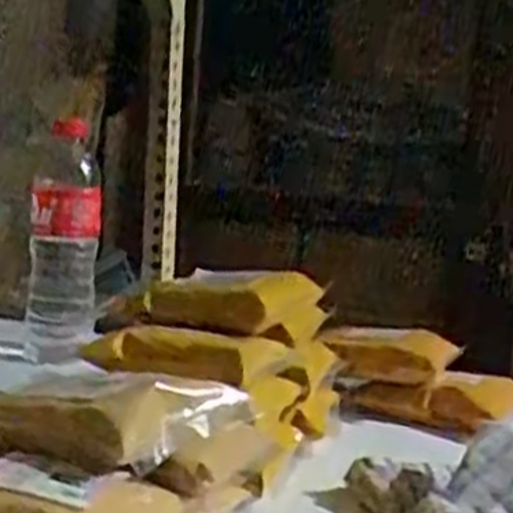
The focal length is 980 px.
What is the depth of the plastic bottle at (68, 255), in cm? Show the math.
Edge pixels: (71, 117), (58, 362)
True span ~ 23.0 cm
Span in the image = sqrt((71 - 58)**2 + (362 - 117)**2) = 245 px
Depth = focal length * true span / span in the image = 980 * 23.0 / 245 = 92.0 cm
